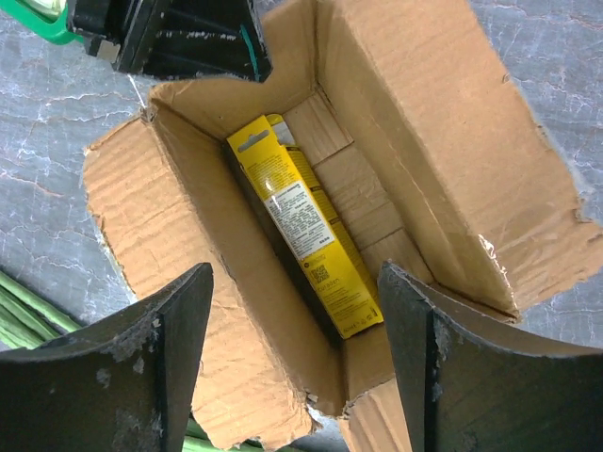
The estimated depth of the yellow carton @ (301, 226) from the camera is 0.286 meters.
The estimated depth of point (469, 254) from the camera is 0.196 meters.
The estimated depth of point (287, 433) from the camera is 0.197 meters.
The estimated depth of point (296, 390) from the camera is 0.194 meters.
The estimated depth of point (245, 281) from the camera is 0.208 meters.
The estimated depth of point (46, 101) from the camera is 0.351 meters.
